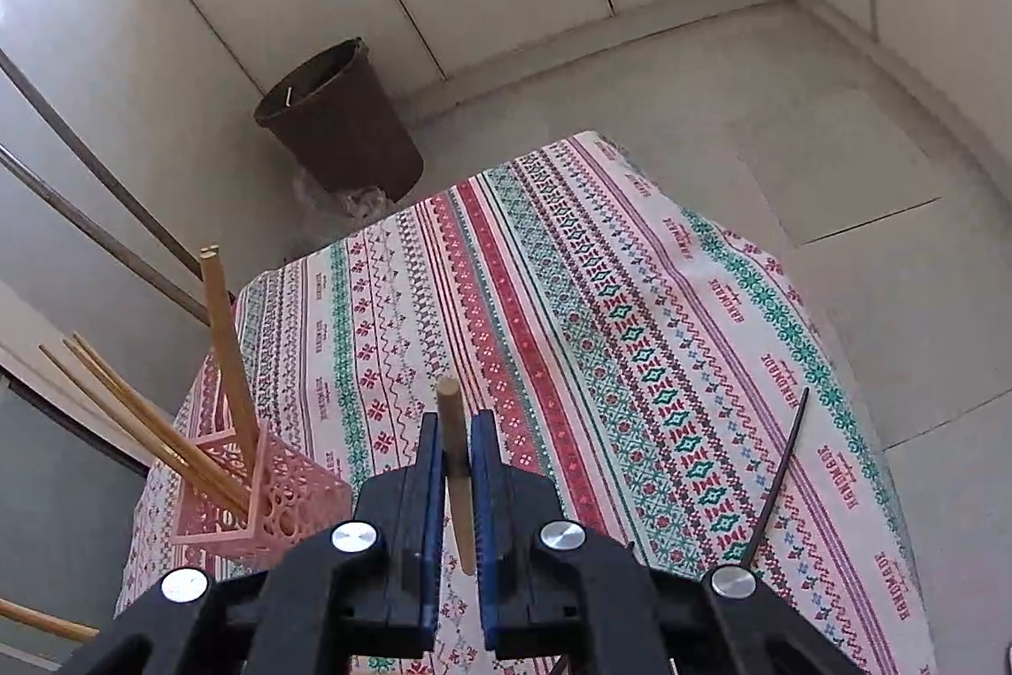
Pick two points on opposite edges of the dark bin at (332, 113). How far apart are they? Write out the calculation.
Actual size ≈ 21.1 cm
Edges: (296, 158), (393, 108)
Size in the image = √((393 - 296)² + (158 - 108)²) = 109 px
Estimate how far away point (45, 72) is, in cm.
61.4
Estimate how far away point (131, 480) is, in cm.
52.1
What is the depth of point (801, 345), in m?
0.291
